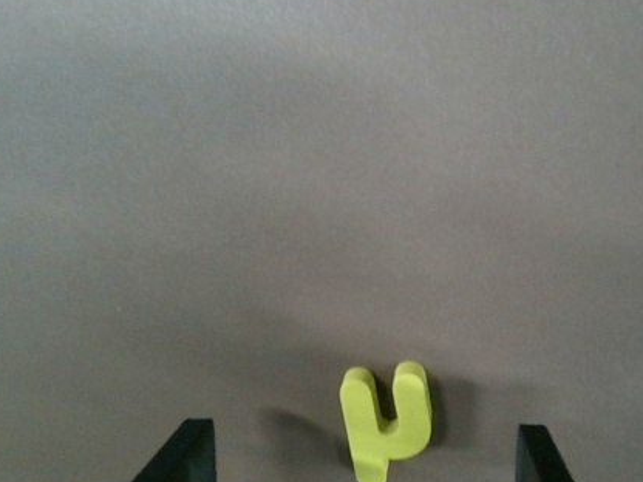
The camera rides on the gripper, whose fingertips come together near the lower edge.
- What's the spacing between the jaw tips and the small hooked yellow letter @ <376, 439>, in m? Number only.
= 0.008
